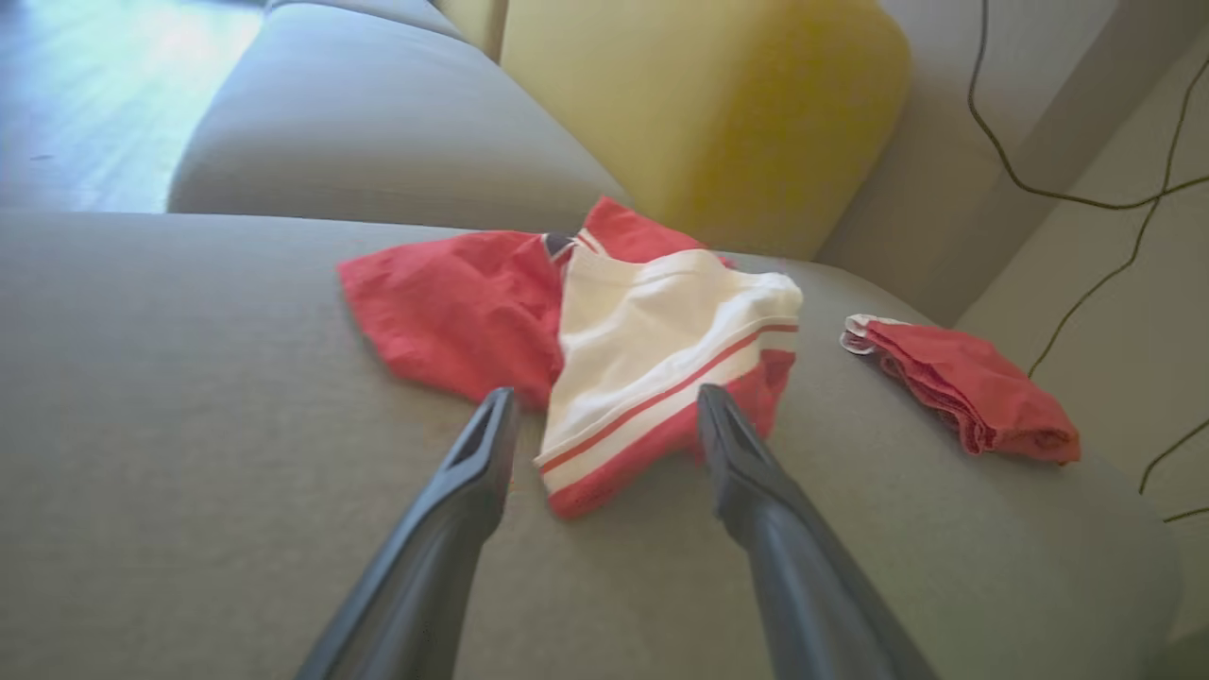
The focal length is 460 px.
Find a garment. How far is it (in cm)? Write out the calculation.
Position in the image: (602, 317)
Edges: (446, 390), (797, 308)
Size in the image = sqrt((797 - 446)**2 + (390 - 308)**2) = 360 px
Real size ~ 17.5 cm
Distance = focal length * real size / size in the image = 460 * 17.5 / 360 = 22.4 cm
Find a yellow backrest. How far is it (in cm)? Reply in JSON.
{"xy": [728, 97], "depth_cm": 59.5}
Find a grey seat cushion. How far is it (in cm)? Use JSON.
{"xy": [220, 447], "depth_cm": 17.9}
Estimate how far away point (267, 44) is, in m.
0.768
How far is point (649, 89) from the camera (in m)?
0.718
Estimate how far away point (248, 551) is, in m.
0.155
